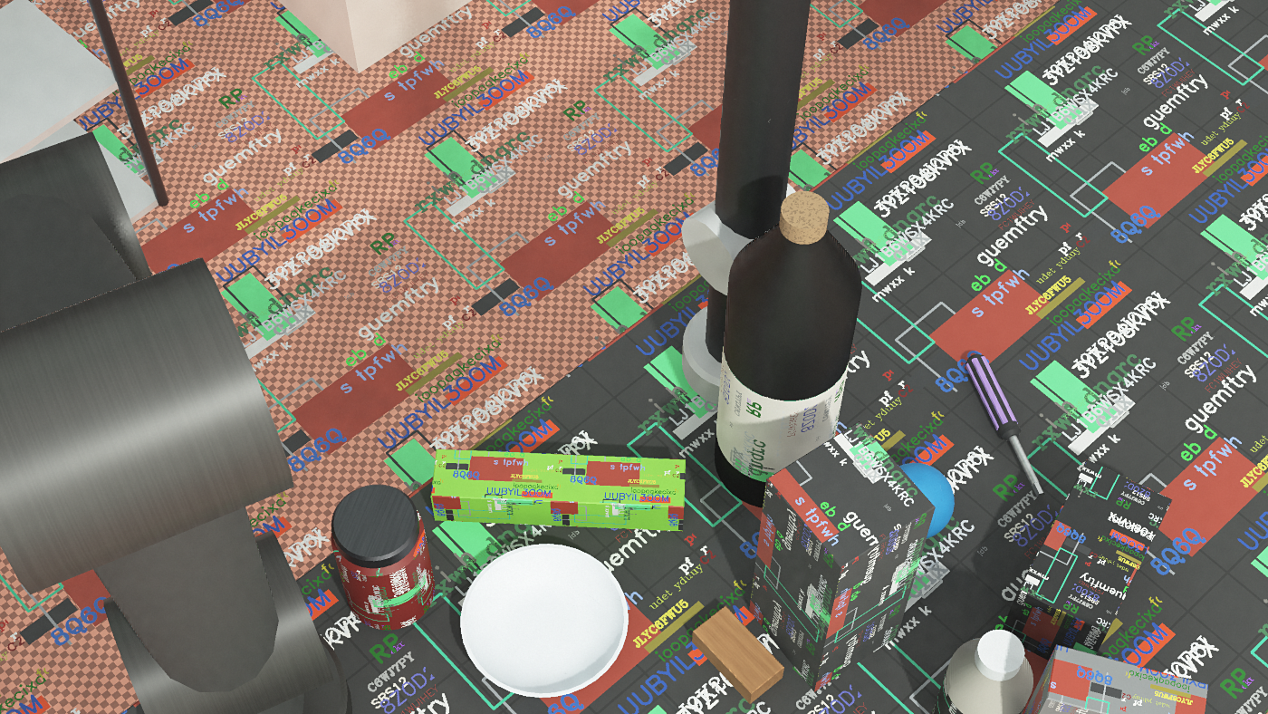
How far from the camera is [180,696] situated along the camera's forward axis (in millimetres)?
1139

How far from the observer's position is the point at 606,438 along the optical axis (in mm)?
1433

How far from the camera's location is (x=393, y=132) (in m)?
2.784

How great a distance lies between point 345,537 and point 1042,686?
0.468m

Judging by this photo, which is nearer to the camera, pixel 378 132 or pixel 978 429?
pixel 978 429

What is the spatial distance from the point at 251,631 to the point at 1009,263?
740mm

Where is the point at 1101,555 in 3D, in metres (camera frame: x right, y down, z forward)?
(0.325, 0.138, 1.295)

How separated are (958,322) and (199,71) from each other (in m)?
1.691

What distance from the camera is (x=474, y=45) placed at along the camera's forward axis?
287.9 cm

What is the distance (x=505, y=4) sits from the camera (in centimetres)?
292.7

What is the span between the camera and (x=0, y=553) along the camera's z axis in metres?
2.401

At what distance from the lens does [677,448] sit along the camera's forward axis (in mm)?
1428

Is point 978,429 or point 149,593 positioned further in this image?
point 978,429

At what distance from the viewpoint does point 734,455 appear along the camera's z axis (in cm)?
136.1

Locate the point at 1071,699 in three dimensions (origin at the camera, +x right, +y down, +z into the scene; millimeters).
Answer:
(263, 205, 1120)

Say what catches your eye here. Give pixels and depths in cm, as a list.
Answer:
- bottle (986,677): 120.3 cm
- jar (382,556): 125.2 cm

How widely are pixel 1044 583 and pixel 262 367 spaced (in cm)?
150.7

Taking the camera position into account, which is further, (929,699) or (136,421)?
(929,699)
